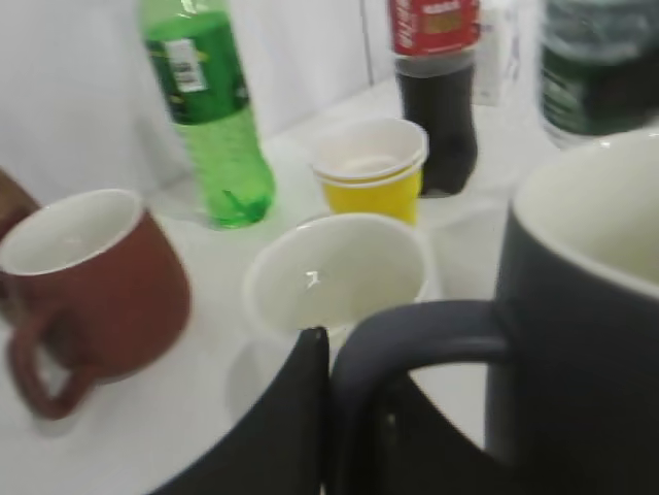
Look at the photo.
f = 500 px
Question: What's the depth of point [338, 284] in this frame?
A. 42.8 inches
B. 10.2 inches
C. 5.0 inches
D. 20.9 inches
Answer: B

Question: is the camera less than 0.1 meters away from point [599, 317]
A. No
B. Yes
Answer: B

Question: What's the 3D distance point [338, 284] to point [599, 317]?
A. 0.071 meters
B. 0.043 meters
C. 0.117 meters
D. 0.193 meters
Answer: D

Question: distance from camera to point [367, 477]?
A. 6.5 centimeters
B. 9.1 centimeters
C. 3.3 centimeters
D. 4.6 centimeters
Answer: B

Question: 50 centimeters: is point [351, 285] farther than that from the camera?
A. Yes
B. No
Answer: B

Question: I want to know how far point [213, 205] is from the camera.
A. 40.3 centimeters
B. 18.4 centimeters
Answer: A

